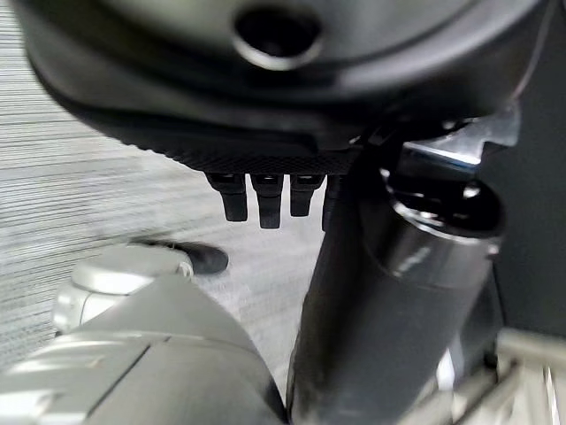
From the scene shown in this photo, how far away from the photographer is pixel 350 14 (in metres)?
0.04

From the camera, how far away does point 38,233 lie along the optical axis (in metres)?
0.48

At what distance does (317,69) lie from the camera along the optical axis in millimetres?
45

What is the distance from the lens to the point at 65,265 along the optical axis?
49.0 centimetres

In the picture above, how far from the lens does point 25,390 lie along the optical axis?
0.10m

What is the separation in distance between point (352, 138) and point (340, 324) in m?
0.04

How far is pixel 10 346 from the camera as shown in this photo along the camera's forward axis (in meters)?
0.44

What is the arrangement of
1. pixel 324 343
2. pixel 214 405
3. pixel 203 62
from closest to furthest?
pixel 203 62
pixel 324 343
pixel 214 405

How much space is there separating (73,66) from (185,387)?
0.371ft

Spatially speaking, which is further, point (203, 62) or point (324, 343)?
point (324, 343)

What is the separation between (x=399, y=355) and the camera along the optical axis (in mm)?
64

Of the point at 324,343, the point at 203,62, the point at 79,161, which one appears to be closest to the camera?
the point at 203,62

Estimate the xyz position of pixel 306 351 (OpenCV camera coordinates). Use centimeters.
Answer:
(0.3, 3.7, 7.7)

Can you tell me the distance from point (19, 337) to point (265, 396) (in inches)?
22.87

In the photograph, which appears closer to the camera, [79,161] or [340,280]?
[340,280]

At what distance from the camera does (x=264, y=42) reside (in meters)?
0.04

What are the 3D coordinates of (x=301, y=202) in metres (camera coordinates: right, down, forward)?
(0.002, -0.011, 0.150)

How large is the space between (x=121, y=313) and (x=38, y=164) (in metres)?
0.51

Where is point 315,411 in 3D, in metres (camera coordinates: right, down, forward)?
(0.005, 0.054, 0.078)

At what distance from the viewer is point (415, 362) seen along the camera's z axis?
0.209 feet

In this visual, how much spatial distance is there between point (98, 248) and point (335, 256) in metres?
0.60

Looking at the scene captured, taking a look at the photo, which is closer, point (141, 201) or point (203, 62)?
point (203, 62)

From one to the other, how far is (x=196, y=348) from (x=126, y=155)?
547mm
